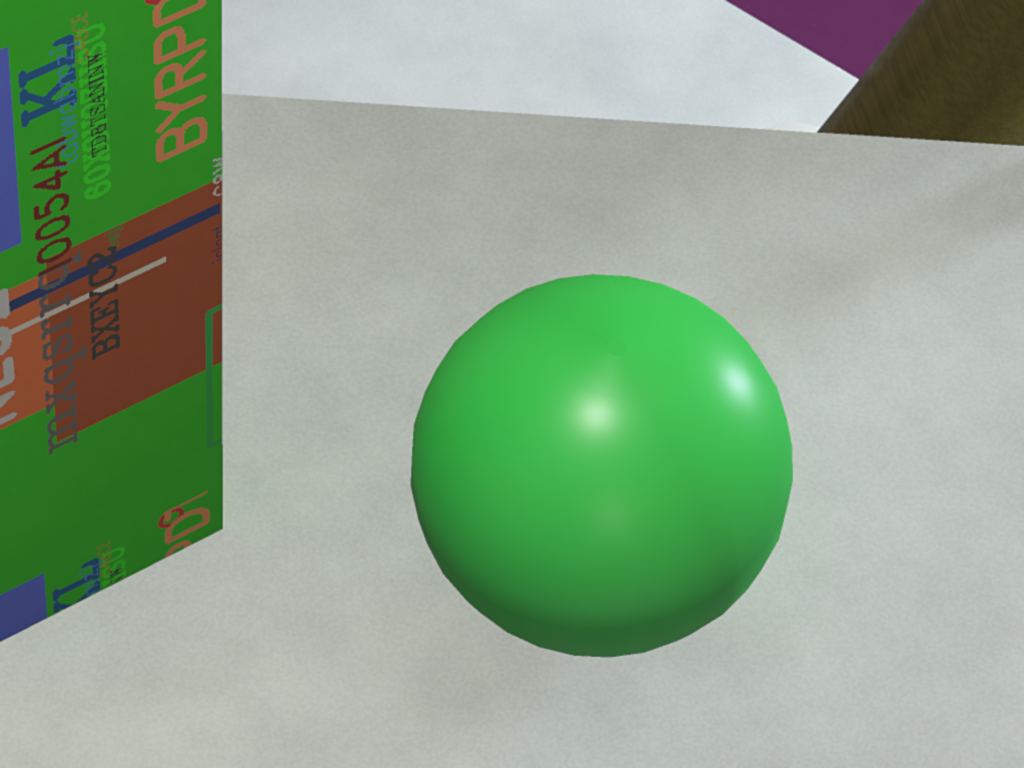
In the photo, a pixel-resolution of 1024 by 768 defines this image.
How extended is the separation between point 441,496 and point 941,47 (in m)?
0.275

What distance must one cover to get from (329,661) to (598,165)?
0.140m

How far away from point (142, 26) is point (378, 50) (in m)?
0.642

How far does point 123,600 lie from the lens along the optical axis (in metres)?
0.733

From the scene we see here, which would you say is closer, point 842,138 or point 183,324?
point 183,324

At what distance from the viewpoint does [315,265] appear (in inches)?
30.97

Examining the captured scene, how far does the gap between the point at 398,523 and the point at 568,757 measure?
0.206 feet

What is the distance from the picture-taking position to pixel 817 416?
77.1cm

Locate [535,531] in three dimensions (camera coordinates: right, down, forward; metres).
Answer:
(0.004, 0.027, 0.683)

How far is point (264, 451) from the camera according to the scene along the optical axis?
2.483ft

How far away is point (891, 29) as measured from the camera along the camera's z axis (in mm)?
2418

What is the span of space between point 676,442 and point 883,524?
0.088m

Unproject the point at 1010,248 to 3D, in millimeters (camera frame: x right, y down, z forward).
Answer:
(106, -29, 801)

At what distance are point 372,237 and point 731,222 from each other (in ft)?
0.252

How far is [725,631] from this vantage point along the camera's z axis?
2.418 ft

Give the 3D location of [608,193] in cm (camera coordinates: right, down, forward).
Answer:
(2.1, -4.1, 80.3)

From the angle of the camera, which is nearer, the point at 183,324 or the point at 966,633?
the point at 183,324

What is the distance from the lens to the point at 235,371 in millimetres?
768

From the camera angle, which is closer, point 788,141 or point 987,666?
point 987,666

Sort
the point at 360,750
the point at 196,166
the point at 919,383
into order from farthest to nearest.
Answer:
the point at 919,383 > the point at 360,750 > the point at 196,166

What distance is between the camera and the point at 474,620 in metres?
0.735

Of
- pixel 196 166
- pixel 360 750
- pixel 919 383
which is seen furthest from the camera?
pixel 919 383

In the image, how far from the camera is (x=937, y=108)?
925mm
